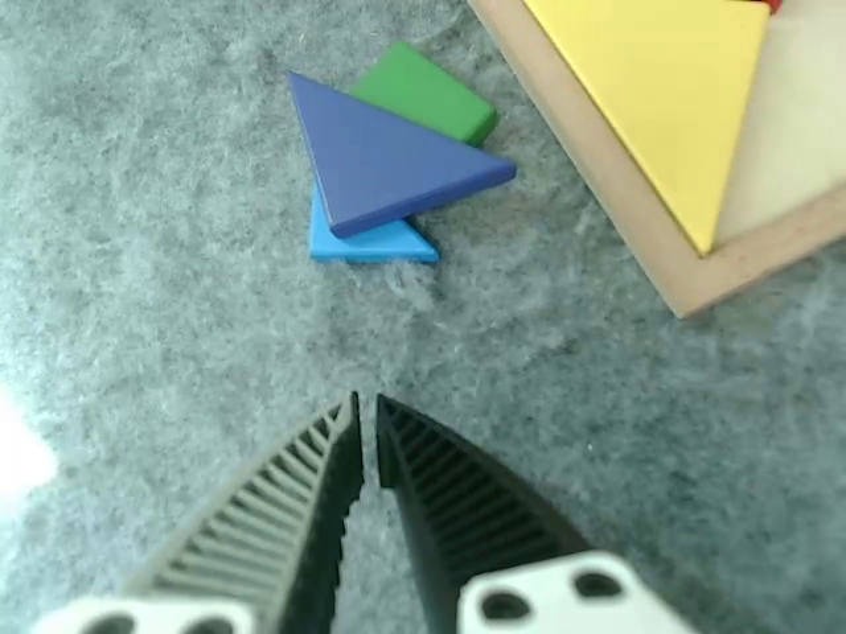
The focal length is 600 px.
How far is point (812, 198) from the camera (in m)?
0.140
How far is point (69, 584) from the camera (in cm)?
15.7
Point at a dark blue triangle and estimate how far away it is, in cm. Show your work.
Pixel: (390, 164)
Opposite edges: (357, 233), (404, 120)
Size in pixels = sqrt((404 - 357)**2 + (233 - 120)**2) = 122 px
Actual size ~ 2.9 cm
Distance = focal length * actual size / size in pixels = 600 * 2.9 / 122 = 14.3 cm
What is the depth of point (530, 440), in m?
0.143
